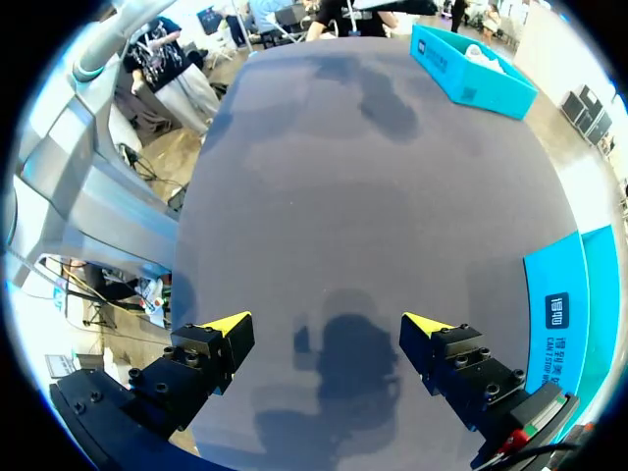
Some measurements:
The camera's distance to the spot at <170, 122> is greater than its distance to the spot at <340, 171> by 1351 mm.
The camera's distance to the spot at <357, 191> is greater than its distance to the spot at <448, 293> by 63 mm.
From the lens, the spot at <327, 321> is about 260 mm away.
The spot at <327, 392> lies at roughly 228 mm from the camera.
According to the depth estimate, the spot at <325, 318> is 262 mm from the camera.
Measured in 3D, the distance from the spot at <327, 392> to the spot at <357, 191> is 301 mm.
